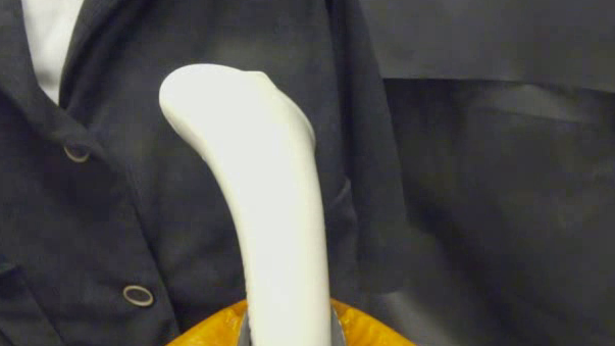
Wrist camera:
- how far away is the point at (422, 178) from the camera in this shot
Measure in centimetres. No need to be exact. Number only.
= 58
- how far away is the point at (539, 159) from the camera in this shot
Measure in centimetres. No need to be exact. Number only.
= 36
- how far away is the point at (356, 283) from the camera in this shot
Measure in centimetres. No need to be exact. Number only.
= 31
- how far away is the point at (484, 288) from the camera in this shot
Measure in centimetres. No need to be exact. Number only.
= 54
